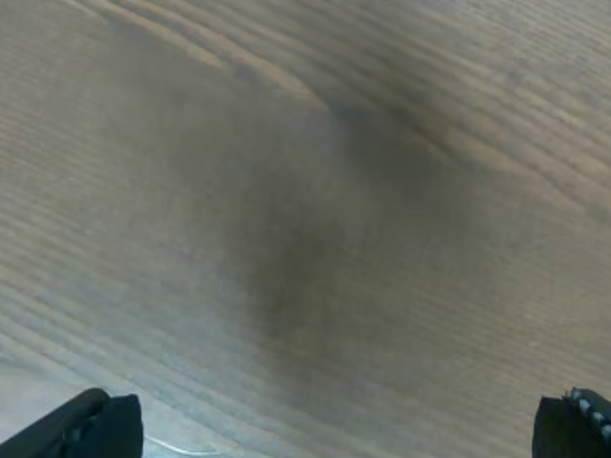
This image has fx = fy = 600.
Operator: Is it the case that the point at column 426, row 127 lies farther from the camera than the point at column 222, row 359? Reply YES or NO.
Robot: YES
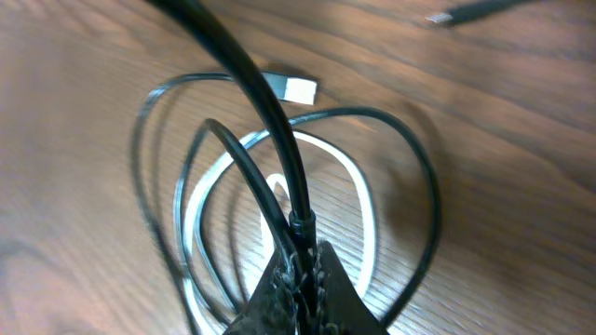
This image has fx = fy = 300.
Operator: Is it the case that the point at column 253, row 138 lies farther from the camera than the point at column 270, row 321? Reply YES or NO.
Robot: YES
